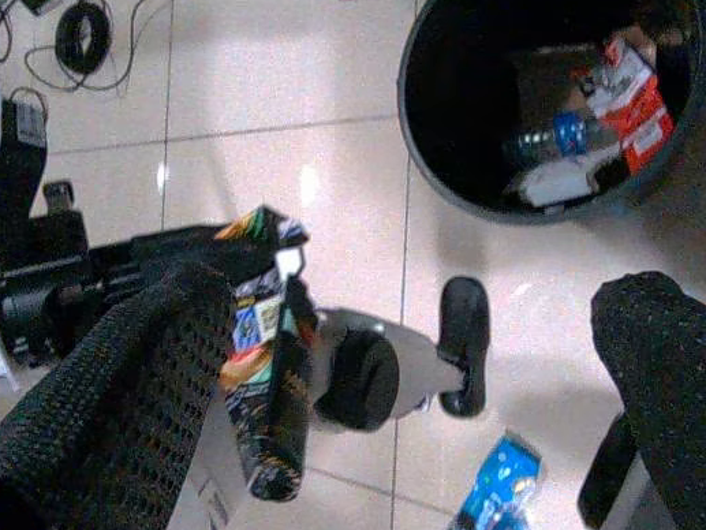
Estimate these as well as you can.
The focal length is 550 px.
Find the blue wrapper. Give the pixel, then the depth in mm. 490,526, 684 mm
